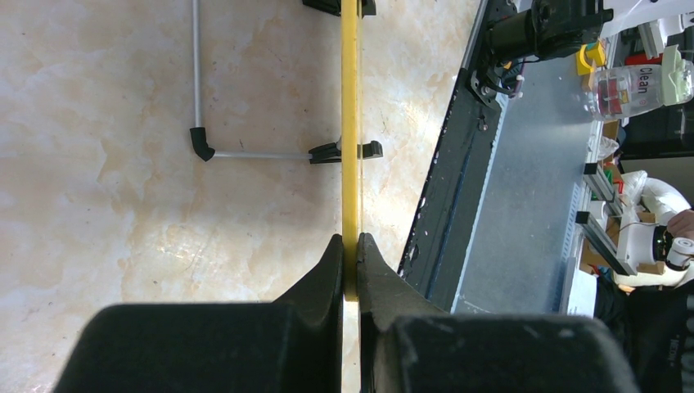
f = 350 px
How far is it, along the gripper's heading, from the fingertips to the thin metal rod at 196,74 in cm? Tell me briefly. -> About 15.9 cm.
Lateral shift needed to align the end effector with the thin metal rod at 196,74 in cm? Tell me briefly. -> 11.8 cm to the left or so.
